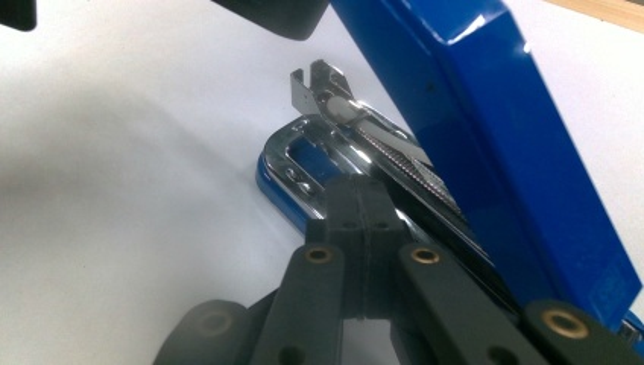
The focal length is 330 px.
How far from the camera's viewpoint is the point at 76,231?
4.87 inches

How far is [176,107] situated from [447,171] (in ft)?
0.463

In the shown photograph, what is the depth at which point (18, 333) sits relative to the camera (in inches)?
4.05

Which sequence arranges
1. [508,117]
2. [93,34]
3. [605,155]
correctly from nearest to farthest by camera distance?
[508,117], [605,155], [93,34]

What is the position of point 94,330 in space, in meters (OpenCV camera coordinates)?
(-0.071, 0.047, 0.103)

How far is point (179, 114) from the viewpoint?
162mm

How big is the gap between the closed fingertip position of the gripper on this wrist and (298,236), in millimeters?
24

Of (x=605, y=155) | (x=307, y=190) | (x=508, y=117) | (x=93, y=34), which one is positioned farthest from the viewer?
(x=93, y=34)

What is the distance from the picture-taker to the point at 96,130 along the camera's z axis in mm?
156

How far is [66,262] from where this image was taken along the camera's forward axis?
0.382ft

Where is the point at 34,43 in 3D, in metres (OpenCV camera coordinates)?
(-0.175, -0.085, 0.200)

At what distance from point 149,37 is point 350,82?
130 mm

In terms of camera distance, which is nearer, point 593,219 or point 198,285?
point 593,219

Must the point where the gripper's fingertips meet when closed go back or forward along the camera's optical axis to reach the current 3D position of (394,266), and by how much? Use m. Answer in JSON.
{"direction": "back", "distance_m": 0.043}

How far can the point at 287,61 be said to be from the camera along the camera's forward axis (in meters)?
0.187

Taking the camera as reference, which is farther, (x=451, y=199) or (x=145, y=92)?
(x=145, y=92)

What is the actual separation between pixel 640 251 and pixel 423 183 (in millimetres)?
89

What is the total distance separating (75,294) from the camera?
0.110m

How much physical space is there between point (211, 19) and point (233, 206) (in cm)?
14.9

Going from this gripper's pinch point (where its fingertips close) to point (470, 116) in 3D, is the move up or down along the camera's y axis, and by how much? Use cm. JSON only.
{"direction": "up", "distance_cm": 1.9}

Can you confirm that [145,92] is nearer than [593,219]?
No

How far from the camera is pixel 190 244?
0.121 metres

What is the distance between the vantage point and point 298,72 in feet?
0.372

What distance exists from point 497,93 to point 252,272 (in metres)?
0.091

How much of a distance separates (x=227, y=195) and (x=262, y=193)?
0.014m

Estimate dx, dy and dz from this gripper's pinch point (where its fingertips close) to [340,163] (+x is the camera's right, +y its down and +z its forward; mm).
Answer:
(-2, -13, 3)

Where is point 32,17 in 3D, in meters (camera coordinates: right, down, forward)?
(-0.072, -0.041, 0.082)
